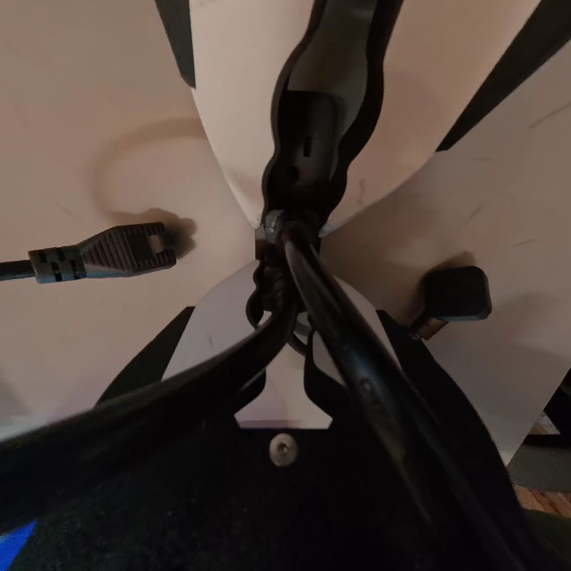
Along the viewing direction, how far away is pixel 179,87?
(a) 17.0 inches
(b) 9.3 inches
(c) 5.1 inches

c

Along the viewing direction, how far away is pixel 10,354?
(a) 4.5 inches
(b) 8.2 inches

b

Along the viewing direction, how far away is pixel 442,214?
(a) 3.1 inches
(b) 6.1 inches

b

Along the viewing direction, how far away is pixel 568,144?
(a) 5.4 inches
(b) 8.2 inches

a

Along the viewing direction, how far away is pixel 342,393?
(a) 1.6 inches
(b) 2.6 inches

b

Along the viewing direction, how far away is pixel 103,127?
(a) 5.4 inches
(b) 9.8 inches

a

